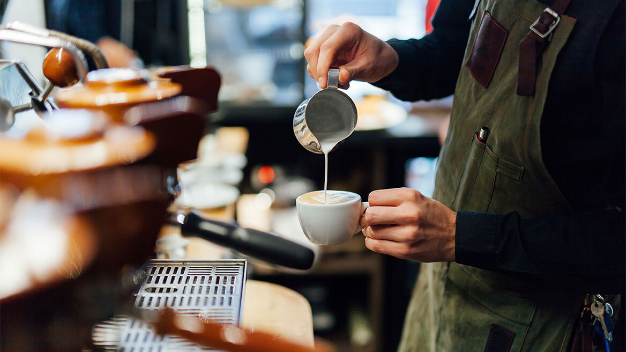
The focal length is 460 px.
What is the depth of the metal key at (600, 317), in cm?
90.2
